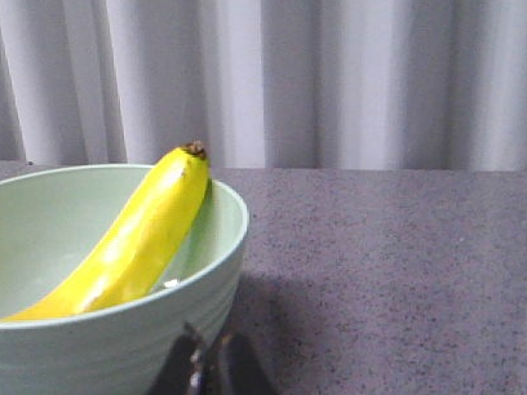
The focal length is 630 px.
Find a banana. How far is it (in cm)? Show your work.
Location: (133, 252)
Edge pixels: (104, 235), (153, 285)
Apparent size = √((153 − 104)² + (285 − 235)²) = 70 px
Physical size ≈ 4.2 cm
Distance from the camera = focal length × physical size ÷ apparent size = 630 × 4.2 ÷ 70 = 37.8 cm
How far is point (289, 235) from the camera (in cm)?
53.7
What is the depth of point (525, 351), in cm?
37.7
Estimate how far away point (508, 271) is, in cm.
46.1
